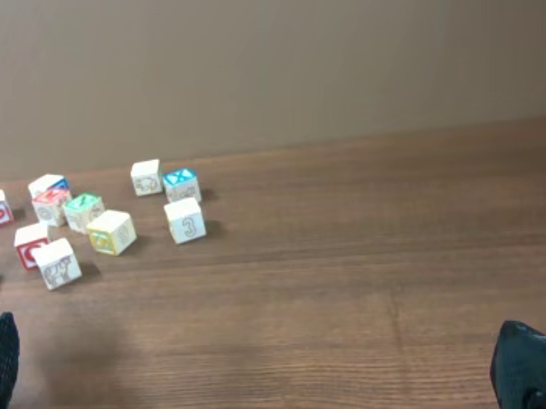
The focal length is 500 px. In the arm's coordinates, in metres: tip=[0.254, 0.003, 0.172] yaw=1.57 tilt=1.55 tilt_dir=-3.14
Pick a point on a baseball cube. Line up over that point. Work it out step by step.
Baseball cube: pixel (110, 230)
Where the gripper would land: below the image
Offset right in the image ≈ -0.160 m
Offset up in the image ≈ 0.316 m
Image right, in the arm's axes = (cos(yaw), sin(yaw)) = (cos(1.57), sin(1.57)) = (0.001, 1.000)
Image up, in the arm's axes = (-sin(yaw), cos(yaw)) = (-1.000, 0.001)
Move = offset right * image right + offset up * image up = -0.160 * (0.001, 1.000) + 0.316 * (-1.000, 0.001) = (-0.316, -0.160) m
Target = tip + move = (0.254, 0.003) + (-0.316, -0.160) = (-0.062, -0.157) m
Length of the move = sqrt((-0.316)^2 + (-0.160)^2) = 0.354 m
Lined up to begin with (within 0.02 m)? 0.354 >= 0.02, so no
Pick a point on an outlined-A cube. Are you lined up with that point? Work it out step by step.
Outlined-A cube: pixel (82, 209)
Where the gripper would land: below the image
Offset right in the image ≈ -0.202 m
Offset up in the image ≈ 0.362 m
Image right, in the arm's axes = (cos(yaw), sin(yaw)) = (cos(1.57), sin(1.57)) = (0.001, 1.000)
Image up, in the arm's axes = (-sin(yaw), cos(yaw)) = (-1.000, 0.001)
Move = offset right * image right + offset up * image up = -0.202 * (0.001, 1.000) + 0.362 * (-1.000, 0.001) = (-0.362, -0.202) m
Target = tip + move = (0.254, 0.003) + (-0.362, -0.202) = (-0.108, -0.199) m
Length of the move = sqrt((-0.362)^2 + (-0.202)^2) = 0.415 m
Lined up (within 0.02 m)? 0.415 >= 0.02, so no
